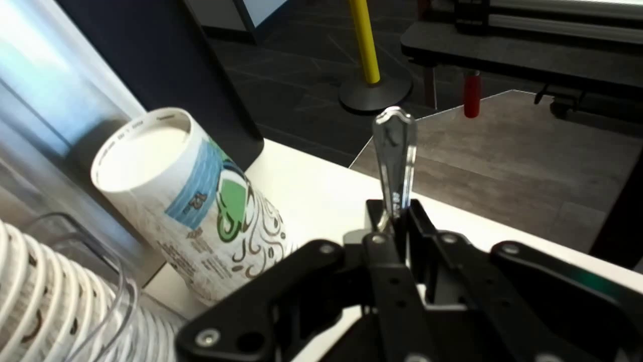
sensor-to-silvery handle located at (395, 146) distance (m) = 0.161
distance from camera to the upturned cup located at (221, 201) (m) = 0.207
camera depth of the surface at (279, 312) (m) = 0.095
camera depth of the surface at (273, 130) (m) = 1.797
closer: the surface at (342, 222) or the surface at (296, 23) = surface at (342, 222)
